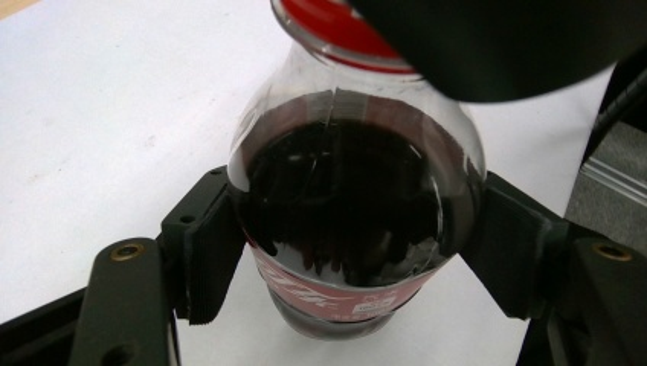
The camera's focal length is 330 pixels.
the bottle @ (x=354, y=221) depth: 7.1cm
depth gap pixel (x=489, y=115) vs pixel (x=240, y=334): 9.2cm
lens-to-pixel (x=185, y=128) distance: 25.3cm
